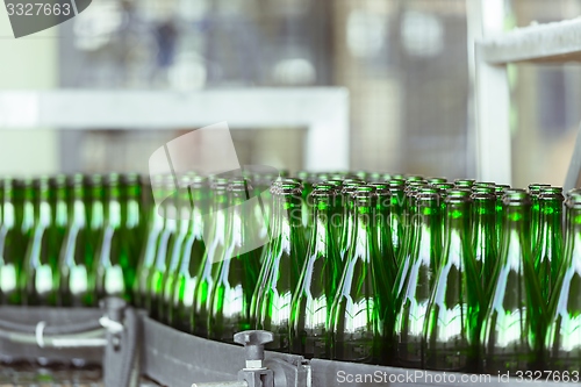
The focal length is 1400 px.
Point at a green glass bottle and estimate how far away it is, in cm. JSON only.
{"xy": [453, 296], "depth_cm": 153.1}
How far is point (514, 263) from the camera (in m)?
1.506
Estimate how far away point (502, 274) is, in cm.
151.4
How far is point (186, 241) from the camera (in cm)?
191.7
